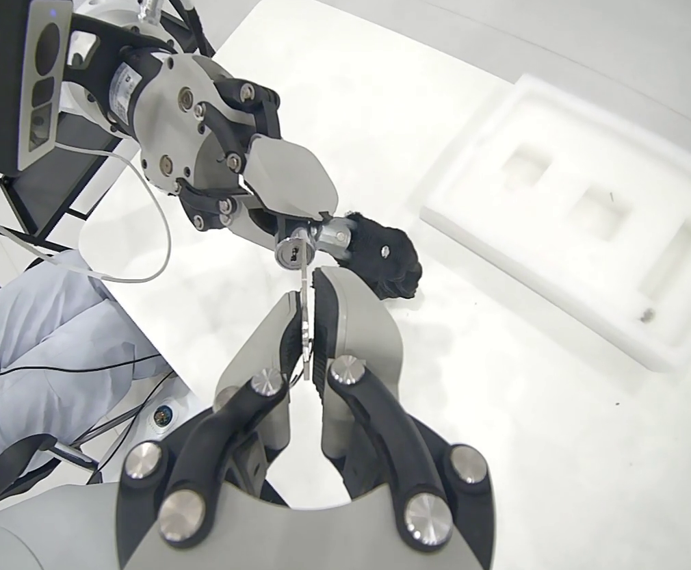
[request] Measure how far the foam tray at (486, 161) and the keyhole at (293, 255) are from each other. In centimeters, please.
[reply] 33.3
[request] Estimate depth: the point at (509, 365). In centimeters, please.
[reply] 38.2
[request] how much farther is the point at (369, 6) compared to the point at (352, 76)
In centimeters, please.
[reply] 76.8
[request] Depth estimate for the keyhole at (293, 255), please. In centimeters, please.
[reply] 16.0
[request] Tell me which of the point at (329, 297) and the point at (627, 434) is more distant from the lens.
[reply] point at (627, 434)
[request] how far away is the foam tray at (486, 161) from the camera in this shot
In centimeters, please.
[reply] 39.7
